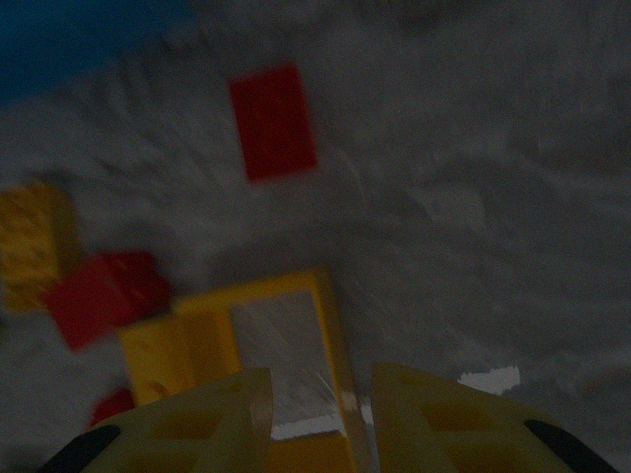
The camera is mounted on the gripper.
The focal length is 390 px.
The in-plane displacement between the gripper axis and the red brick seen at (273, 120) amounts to 1.9 cm left and 4.7 cm up.
